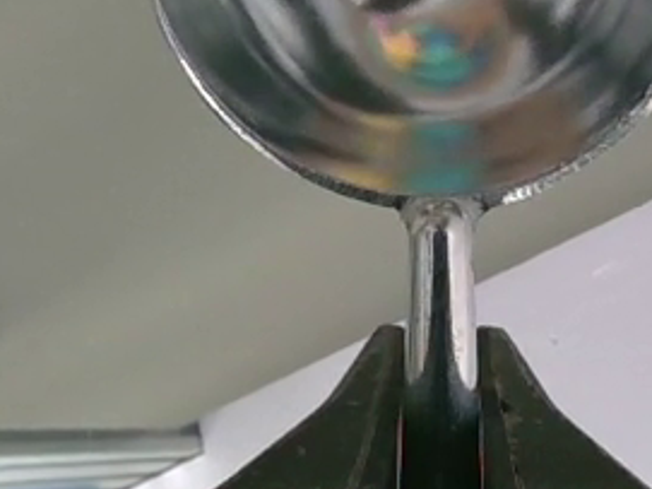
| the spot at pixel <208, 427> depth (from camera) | 62.7 cm. |
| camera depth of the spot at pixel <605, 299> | 48.4 cm. |
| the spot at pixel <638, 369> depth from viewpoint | 46.9 cm. |
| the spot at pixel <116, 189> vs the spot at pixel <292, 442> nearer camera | The spot at pixel <292, 442>. |
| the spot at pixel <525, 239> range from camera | 42.2 cm. |
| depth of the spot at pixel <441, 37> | 11.8 cm. |
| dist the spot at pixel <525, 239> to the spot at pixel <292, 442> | 33.6 cm. |
